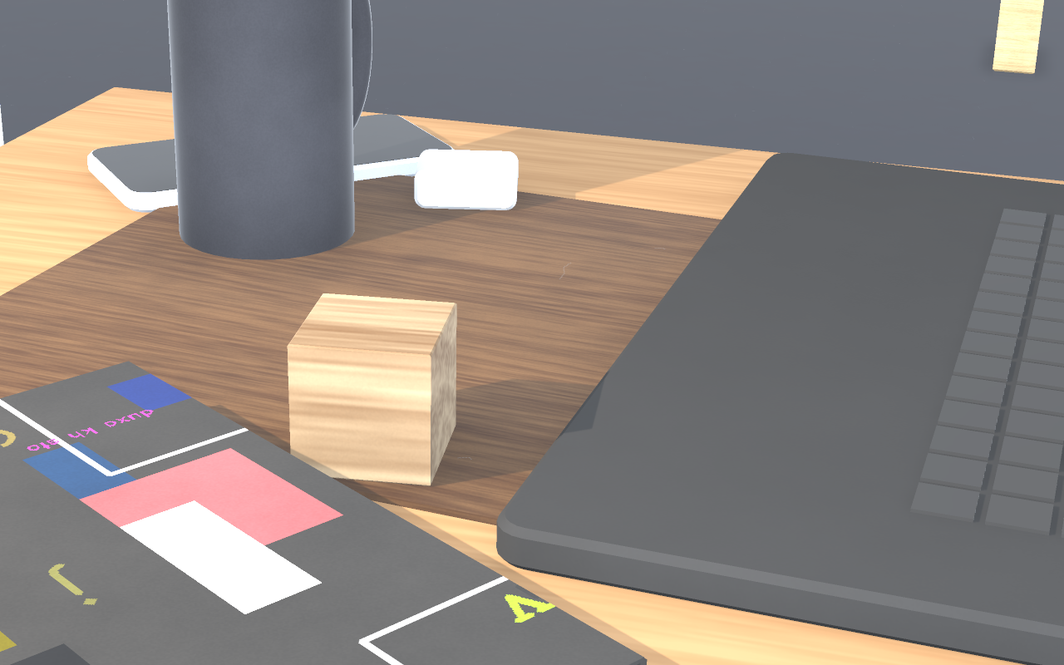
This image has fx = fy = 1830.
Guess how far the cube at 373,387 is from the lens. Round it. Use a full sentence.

Seen from the camera, the cube at 373,387 lies at a depth of 49 cm.

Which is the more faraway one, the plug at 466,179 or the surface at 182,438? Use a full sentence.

Checking the plug at 466,179 against the surface at 182,438, the farther from the camera turns out to be the plug at 466,179.

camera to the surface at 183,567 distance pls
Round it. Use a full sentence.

From the viewpoint of this photo, the surface at 183,567 is 42 cm away.

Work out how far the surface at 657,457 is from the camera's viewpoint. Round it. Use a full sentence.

Looking through the camera, the surface at 657,457 is about 50 cm away.

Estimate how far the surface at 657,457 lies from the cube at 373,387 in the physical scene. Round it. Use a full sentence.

The cube at 373,387 and the surface at 657,457 are 8 cm apart.

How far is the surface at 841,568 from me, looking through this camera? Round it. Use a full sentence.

From where the picture was taken, the surface at 841,568 is about 45 cm away.

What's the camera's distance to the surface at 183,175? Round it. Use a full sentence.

The camera is separated from the surface at 183,175 by 67 cm.

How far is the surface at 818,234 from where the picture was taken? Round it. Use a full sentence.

The camera is separated from the surface at 818,234 by 68 cm.

